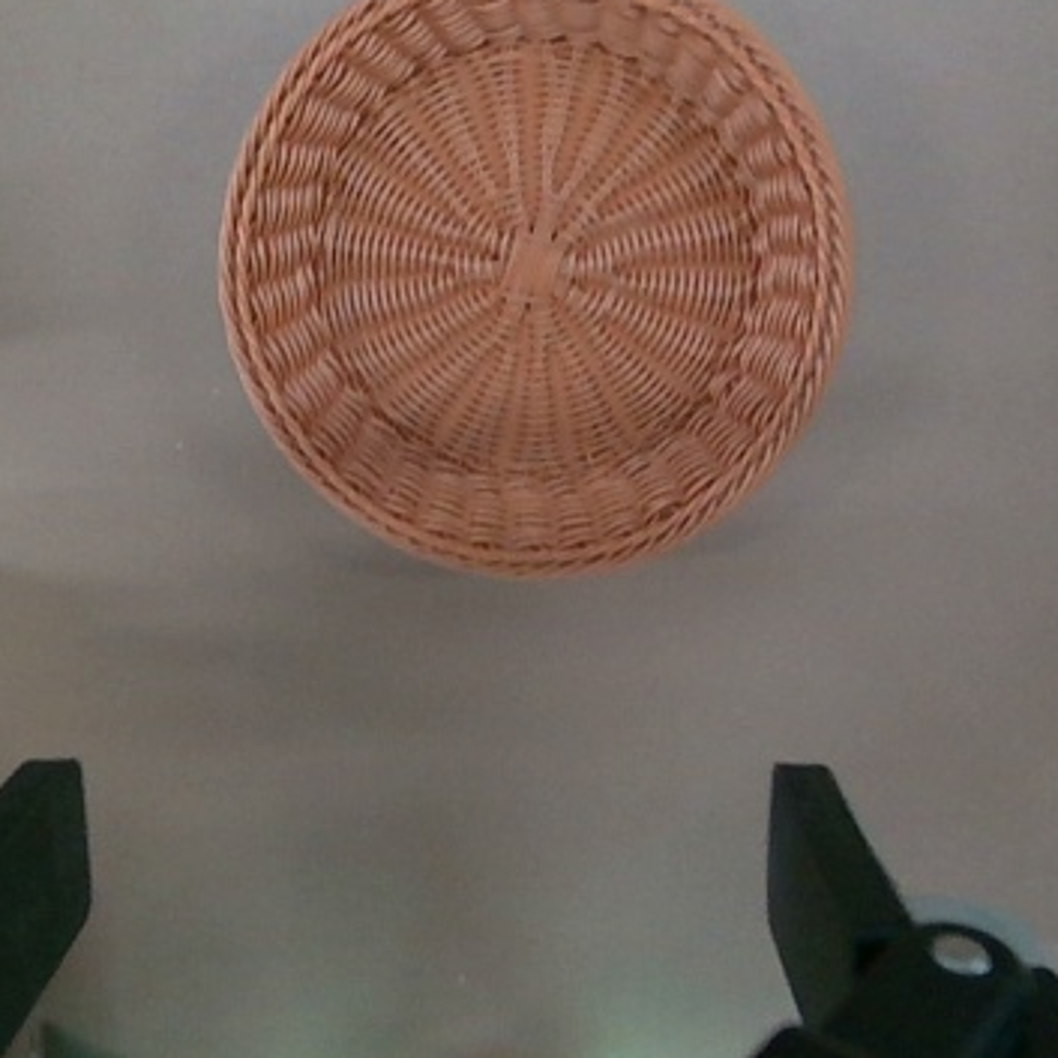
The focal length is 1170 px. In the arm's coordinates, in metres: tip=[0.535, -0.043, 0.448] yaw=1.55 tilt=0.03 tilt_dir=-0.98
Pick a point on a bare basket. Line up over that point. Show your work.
Bare basket: at (537, 259)
Spot straight below the gripper: (517, 353)
Gap right in the image ≈ 0.011 m
Gap up in the image ≈ 0.048 m
Image right, in the arm's axes = (cos(yaw), sin(yaw)) = (cos(1.55), sin(1.55)) = (0.021, 1.000)
Image up, in the arm's axes = (-sin(yaw), cos(yaw)) = (-1.000, 0.021)
Move = gap right * image right + gap up * image up = 0.011 * (0.021, 1.000) + 0.048 * (-1.000, 0.021) = (-0.048, 0.012) m
New position = tip + move = (0.535, -0.043) + (-0.048, 0.012) = (0.487, -0.031) m
Distance to move = sqrt((-0.048)^2 + 0.012^2) = 0.049 m
Lined up before moving (within 0.02 m)? 0.049 >= 0.02, so no
